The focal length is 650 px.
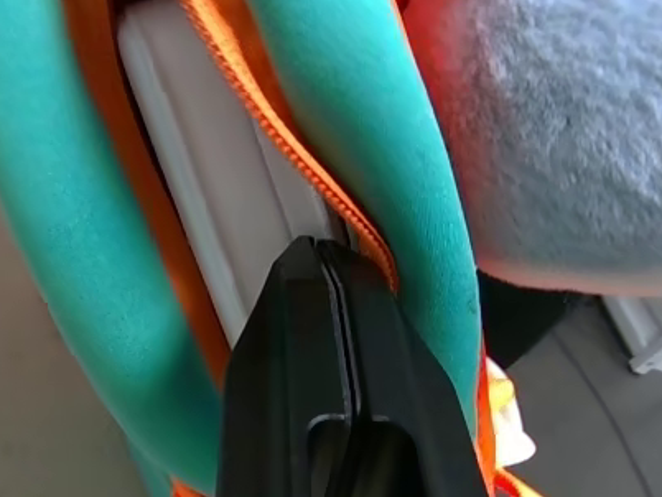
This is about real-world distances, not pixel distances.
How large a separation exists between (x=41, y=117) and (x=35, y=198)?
0.01 meters

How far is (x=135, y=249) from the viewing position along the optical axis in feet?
0.37

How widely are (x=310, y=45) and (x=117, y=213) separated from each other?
4.3 centimetres

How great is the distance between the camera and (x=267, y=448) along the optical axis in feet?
0.25

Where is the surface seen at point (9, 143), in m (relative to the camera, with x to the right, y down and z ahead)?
(-0.051, -0.017, 0.097)

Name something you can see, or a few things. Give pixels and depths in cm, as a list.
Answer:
- white pencil case (208,175): 11.7 cm

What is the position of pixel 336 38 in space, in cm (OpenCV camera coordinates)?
(0.1, -3.1, 9.5)

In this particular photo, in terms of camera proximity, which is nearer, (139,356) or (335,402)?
(335,402)

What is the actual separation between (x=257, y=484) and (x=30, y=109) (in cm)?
6.7

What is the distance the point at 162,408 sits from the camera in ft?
0.39

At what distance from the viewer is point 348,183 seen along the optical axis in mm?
105

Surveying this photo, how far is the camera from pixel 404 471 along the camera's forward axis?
0.261 feet

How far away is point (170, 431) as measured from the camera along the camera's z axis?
12.1cm

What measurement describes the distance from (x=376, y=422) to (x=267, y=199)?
0.170 ft

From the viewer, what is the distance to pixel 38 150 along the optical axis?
99 mm

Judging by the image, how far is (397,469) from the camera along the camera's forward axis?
8.0cm
